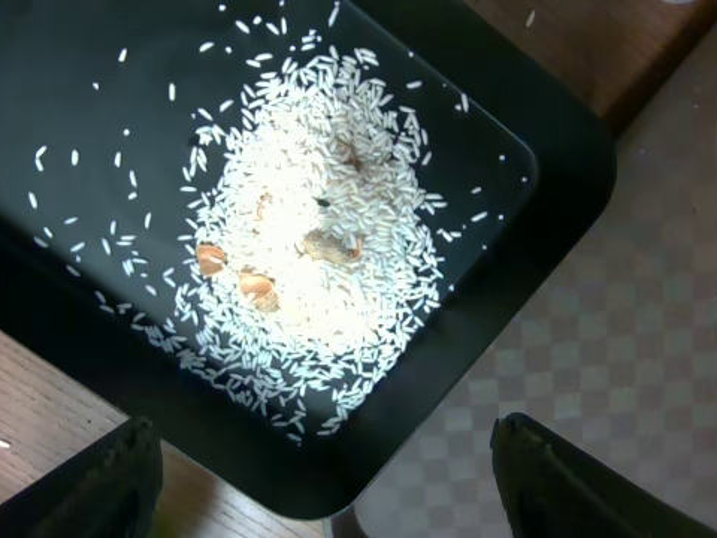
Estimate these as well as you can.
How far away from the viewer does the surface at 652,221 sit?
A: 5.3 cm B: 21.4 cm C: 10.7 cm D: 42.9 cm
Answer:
B
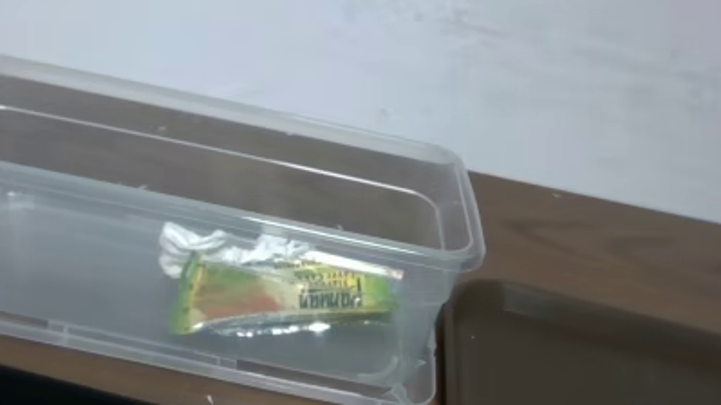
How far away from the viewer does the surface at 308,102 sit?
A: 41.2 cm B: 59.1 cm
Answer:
B
